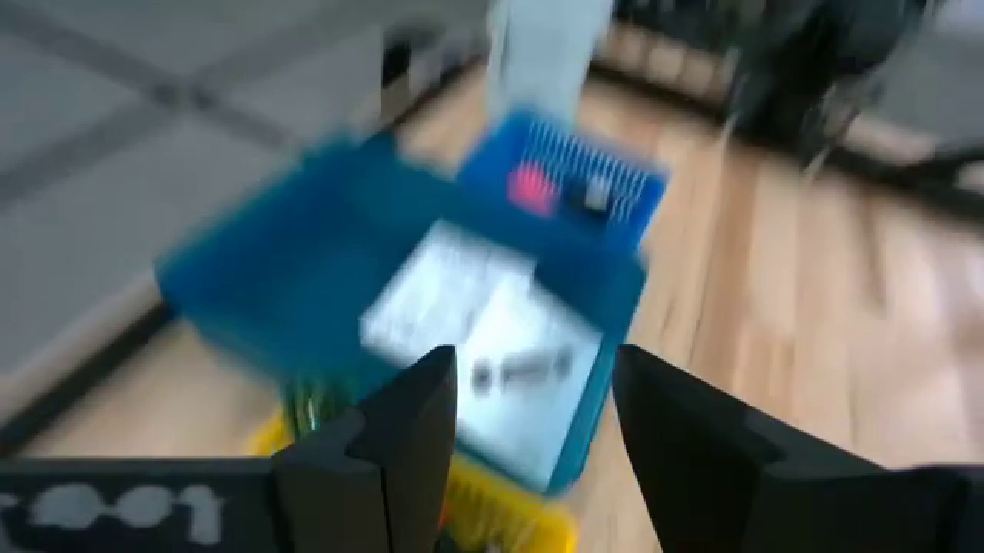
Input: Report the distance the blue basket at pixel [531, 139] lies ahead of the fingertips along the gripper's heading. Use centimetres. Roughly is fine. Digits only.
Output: 39
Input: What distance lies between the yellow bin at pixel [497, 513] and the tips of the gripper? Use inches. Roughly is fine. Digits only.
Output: 7
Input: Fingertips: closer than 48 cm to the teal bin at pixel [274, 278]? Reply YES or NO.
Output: YES
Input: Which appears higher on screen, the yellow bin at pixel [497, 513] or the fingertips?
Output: the fingertips
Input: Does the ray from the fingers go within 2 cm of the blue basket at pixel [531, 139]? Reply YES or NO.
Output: NO
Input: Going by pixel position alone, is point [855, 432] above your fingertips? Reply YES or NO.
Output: NO
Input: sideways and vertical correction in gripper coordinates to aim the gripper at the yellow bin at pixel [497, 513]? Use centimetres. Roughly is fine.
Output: left 1; down 14
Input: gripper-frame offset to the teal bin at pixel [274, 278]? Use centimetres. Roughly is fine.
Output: left 17; down 6; forward 24
